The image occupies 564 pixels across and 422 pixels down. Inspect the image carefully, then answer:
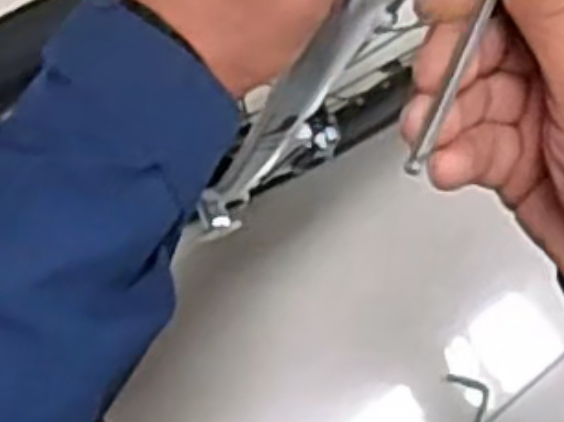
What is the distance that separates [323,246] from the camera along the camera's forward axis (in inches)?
36.91

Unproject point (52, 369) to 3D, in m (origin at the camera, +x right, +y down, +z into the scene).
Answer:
(-0.080, 0.055, 0.399)

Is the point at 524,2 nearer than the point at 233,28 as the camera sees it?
Yes

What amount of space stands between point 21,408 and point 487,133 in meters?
0.18

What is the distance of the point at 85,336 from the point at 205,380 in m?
0.51

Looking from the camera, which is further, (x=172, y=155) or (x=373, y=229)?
(x=373, y=229)

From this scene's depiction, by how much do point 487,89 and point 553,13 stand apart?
0.04 metres

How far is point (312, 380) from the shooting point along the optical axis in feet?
3.03

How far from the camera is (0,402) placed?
0.39 meters

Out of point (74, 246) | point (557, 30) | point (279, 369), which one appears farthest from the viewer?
point (279, 369)

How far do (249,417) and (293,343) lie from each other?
7.0 cm

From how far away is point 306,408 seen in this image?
91.7 cm

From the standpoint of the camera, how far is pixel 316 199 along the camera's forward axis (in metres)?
0.94

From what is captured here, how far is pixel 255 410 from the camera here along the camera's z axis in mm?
912

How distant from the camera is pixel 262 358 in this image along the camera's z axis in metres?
0.92

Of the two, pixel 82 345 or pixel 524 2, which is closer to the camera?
pixel 524 2

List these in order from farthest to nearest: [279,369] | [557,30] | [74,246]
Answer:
[279,369]
[74,246]
[557,30]

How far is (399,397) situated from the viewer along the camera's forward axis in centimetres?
91.7

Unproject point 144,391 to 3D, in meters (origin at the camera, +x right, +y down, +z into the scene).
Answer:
(-0.108, 0.142, 0.891)

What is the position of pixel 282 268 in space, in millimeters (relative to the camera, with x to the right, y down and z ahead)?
(1, 47, 932)

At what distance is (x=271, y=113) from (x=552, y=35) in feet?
0.98

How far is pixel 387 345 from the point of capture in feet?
3.04

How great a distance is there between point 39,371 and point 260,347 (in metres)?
0.53
